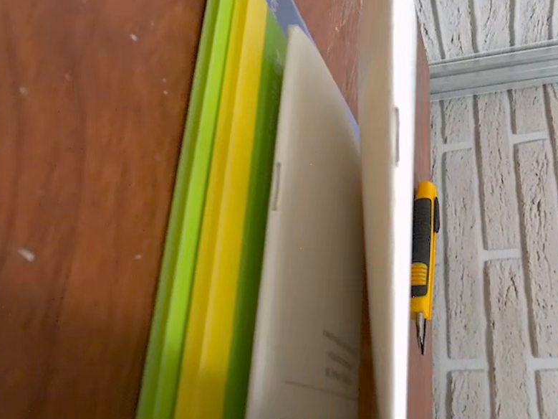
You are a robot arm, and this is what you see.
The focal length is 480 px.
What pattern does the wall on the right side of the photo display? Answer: A pale brick pattern
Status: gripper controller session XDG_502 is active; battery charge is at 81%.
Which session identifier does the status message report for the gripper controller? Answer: The reported session identifier is XDG_502.
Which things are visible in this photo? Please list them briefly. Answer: Booklets, a yellow and black pointed tool, a brown surface, a wall
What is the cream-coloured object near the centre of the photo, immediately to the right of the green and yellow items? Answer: It is a thin stapled booklet.
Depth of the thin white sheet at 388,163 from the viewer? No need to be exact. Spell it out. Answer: Seven centimetres.
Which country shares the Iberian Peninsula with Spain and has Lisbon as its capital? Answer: The country is Portugal.
